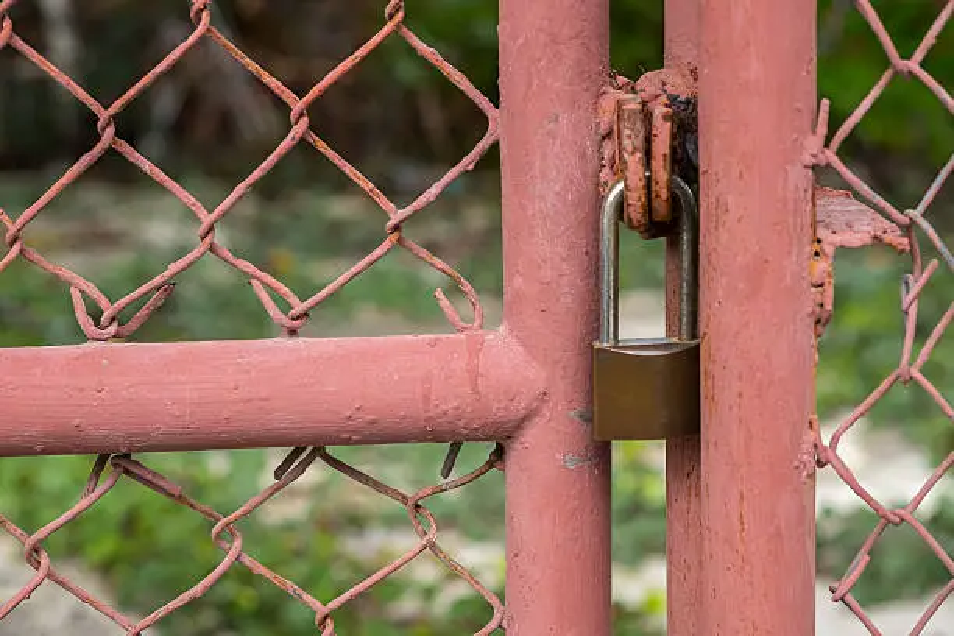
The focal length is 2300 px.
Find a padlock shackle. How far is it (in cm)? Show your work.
Pixel: (613, 261)
Edges: (616, 343), (674, 175)
Apparent size = sqrt((674 - 616)**2 + (343 - 175)**2) = 178 px
Real size ~ 6.9 cm
Depth = focal length * real size / apparent size = 2300 * 6.9 / 178 = 89.2 cm
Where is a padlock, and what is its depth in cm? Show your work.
Pixel: (646, 363)
Edges: (643, 438), (674, 176)
Apparent size = sqrt((674 - 643)**2 + (438 - 176)**2) = 264 px
Real size ~ 10.2 cm
Depth = focal length * real size / apparent size = 2300 * 10.2 / 264 = 88.9 cm
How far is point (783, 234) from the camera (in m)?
0.866
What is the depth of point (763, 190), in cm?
86.1
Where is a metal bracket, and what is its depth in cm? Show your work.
Pixel: (649, 145)
Edges: (646, 237), (652, 72)
Apparent size = sqrt((652 - 646)**2 + (237 - 72)**2) = 165 px
Real size ~ 6.3 cm
Depth = focal length * real size / apparent size = 2300 * 6.3 / 165 = 87.8 cm
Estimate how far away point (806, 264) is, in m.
0.876
